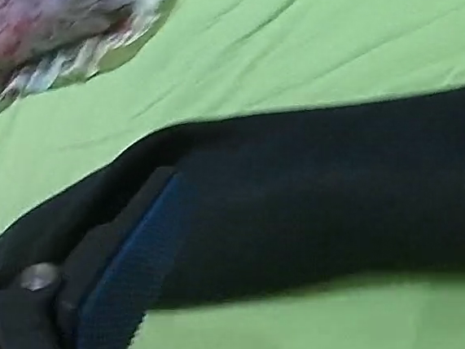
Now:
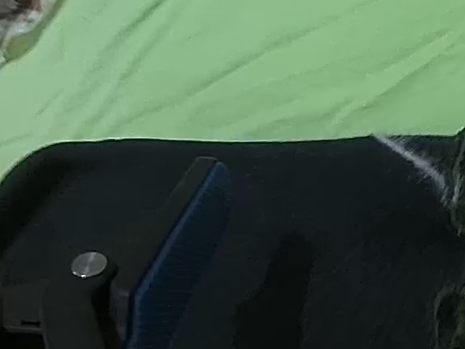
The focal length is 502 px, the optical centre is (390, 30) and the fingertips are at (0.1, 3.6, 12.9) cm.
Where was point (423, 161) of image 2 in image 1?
out of view
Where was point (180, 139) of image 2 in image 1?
[314, 108]
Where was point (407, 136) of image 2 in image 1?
out of view
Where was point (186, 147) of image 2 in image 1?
[322, 113]
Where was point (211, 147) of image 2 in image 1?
[348, 104]
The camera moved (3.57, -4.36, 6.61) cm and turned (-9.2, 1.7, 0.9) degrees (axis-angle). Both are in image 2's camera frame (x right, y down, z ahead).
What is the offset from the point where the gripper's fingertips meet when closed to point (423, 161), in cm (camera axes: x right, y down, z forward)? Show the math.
Match in image 1: out of view, so can't triangulate
Estimated depth ≈ 13.0 cm
Right of the camera = (x − centre x) × depth ÷ focal length = (423 − 390) × 13.0 ÷ 502 = 0.9 cm
Down from the camera = (y − centre y) × depth ÷ focal length = (161 − 30) × 13.0 ÷ 502 = 3.4 cm
Offset = (right, down, depth) − fingertips = (0.9, 3.4, 13.0) − (0.1, 3.6, 12.9) = (0.8, -0.2, 0.1) cm
Would the fingertips close on that exact spot? yes
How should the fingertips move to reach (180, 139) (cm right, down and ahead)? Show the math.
Match in image 1: (314, 108)
Lens distortion: too large to triangulate
Estimated depth ≈ 18.2 cm
Right of the camera ≈ -8.3 cm
Down from the camera ≈ 4.3 cm
Offset = (right, down, depth) − fingertips = (-8.3, 4.3, 18.2) − (0.1, 3.6, 12.9) = (-8.4, 0.7, 5.3) cm
Would the fingertips close on that exact spot? no
